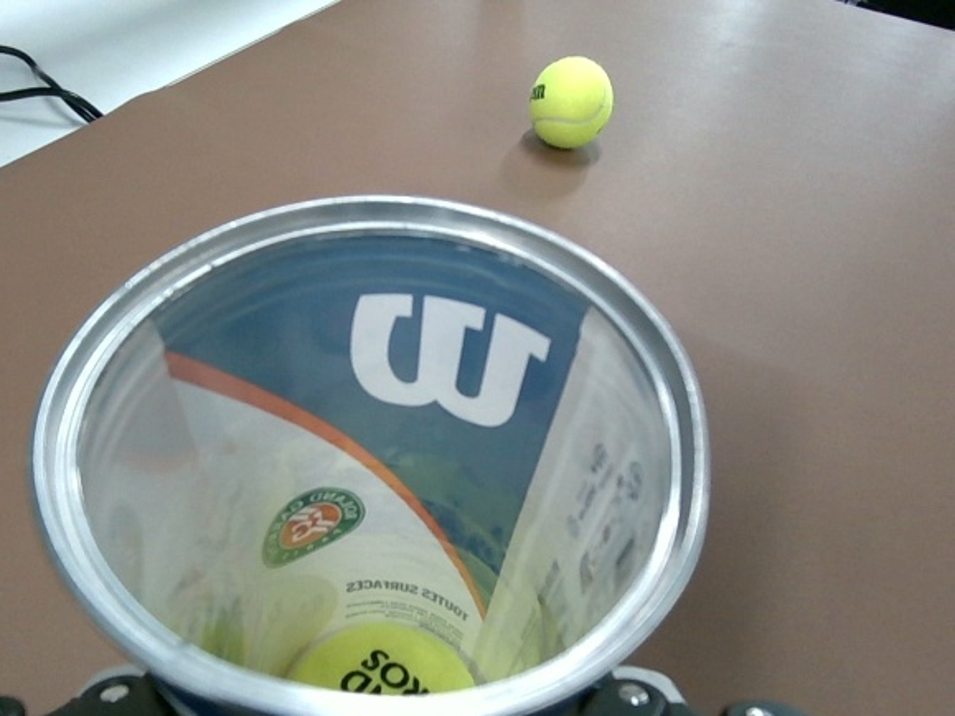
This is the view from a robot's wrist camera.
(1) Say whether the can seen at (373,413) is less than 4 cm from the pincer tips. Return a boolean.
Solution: false
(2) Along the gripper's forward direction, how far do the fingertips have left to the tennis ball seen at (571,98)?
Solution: Roughly 343 mm ahead of the tips.
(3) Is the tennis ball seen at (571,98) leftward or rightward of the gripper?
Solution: I'm going with right.
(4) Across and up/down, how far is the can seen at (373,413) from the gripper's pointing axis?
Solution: You'd move 5 mm to the left and 59 mm up.
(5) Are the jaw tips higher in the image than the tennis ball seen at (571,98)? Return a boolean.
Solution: False.
